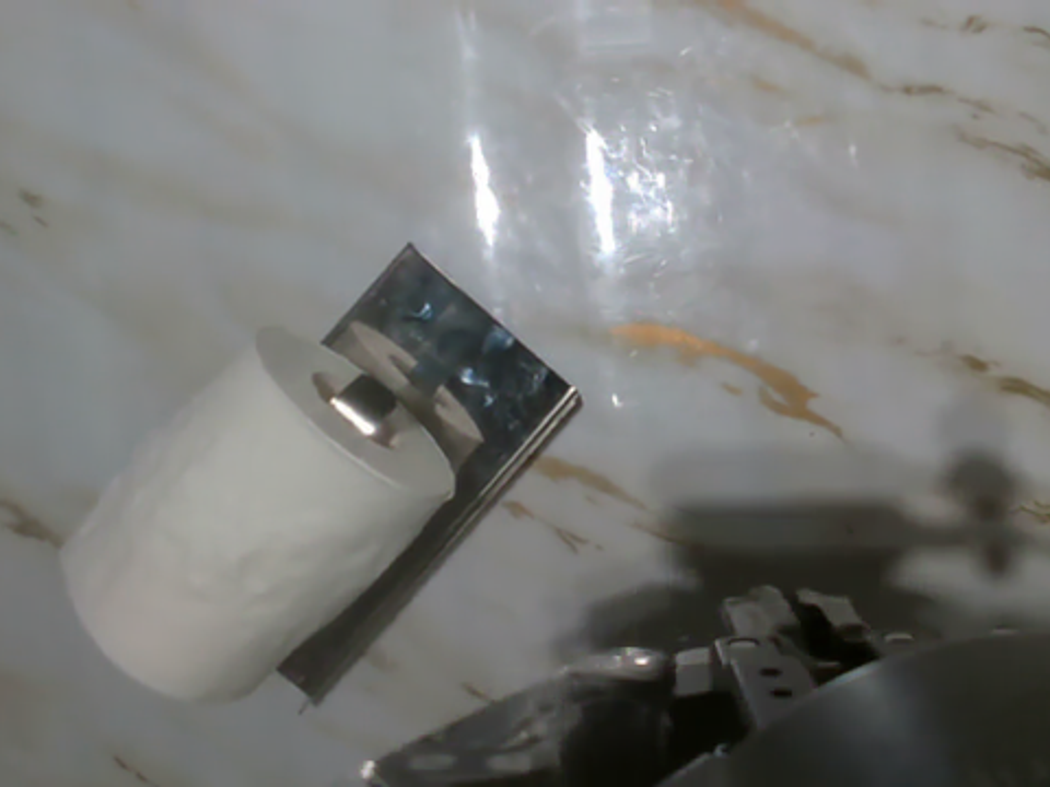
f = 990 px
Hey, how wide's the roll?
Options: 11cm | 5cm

11cm

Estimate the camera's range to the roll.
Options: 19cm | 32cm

32cm

